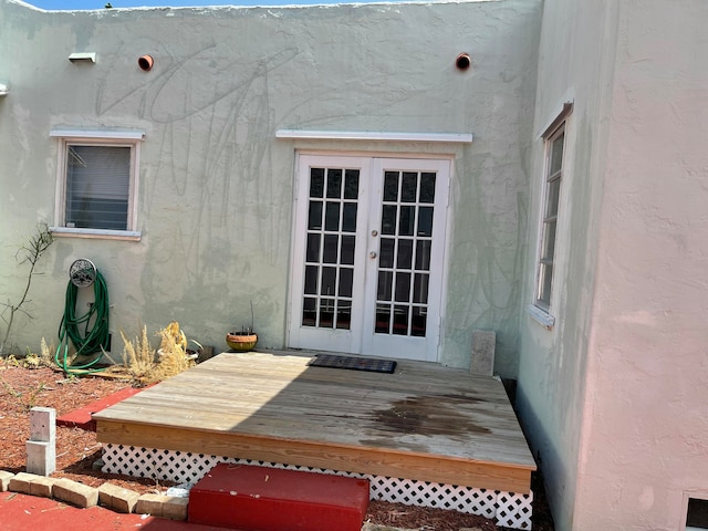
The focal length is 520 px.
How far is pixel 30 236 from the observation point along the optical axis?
5750mm

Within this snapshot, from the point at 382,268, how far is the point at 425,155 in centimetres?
120

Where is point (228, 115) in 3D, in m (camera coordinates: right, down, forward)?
(-1.31, -1.56, 5.39)

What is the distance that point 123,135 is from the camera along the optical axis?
553 centimetres

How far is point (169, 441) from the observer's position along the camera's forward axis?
10.8 ft

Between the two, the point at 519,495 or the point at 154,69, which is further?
the point at 154,69

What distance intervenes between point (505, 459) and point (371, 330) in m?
2.48

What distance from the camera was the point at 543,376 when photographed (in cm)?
362

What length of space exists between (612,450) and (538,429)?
106 cm

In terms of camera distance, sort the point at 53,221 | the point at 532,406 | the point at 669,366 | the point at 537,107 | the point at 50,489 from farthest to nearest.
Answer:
the point at 53,221
the point at 537,107
the point at 532,406
the point at 50,489
the point at 669,366

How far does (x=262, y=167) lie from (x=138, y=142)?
4.66ft

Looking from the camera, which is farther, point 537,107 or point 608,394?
point 537,107

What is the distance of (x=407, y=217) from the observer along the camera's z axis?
5.17m

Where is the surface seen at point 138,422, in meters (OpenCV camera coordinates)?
(-1.36, 0.99, 3.28)

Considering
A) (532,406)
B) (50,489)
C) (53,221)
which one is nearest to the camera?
(50,489)

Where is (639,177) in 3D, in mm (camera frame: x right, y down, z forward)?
(1375, -423, 2488)

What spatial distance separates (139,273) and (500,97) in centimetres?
414

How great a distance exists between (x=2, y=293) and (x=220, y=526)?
4.60 metres

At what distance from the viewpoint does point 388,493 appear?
10.1 ft

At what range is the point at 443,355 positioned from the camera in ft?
16.8

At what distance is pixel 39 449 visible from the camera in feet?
10.3

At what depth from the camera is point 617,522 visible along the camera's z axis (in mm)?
2598

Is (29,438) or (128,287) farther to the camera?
(128,287)
